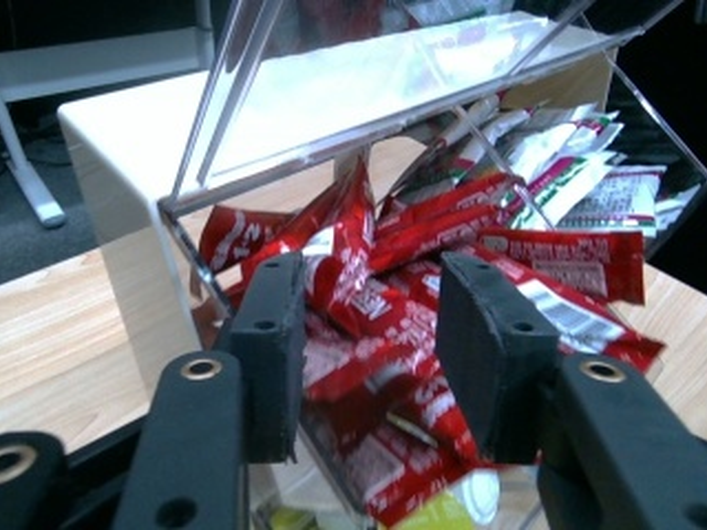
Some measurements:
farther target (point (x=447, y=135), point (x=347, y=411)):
point (x=447, y=135)
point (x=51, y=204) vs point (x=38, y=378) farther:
point (x=51, y=204)
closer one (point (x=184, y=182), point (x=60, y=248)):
point (x=184, y=182)
